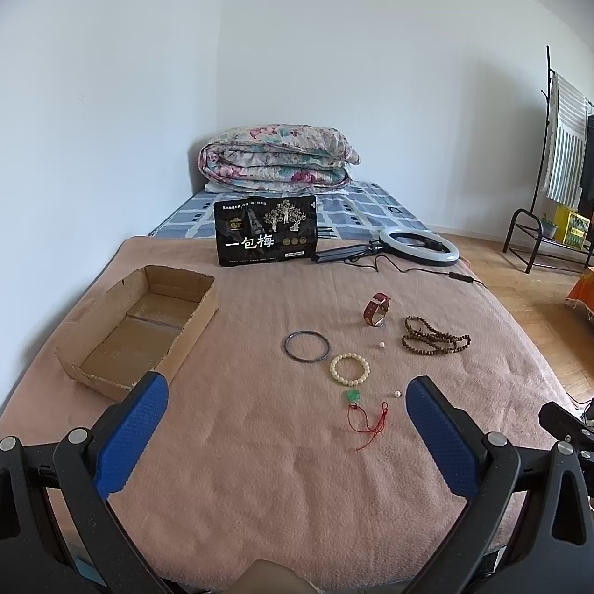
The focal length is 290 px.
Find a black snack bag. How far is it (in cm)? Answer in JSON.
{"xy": [255, 230], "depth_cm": 63.5}
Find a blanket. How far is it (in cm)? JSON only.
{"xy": [284, 158], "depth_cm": 122.0}
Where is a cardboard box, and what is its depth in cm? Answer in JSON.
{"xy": [146, 322], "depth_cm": 46.0}
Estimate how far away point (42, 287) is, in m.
0.410
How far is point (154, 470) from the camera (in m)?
0.257
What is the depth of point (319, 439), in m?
0.306
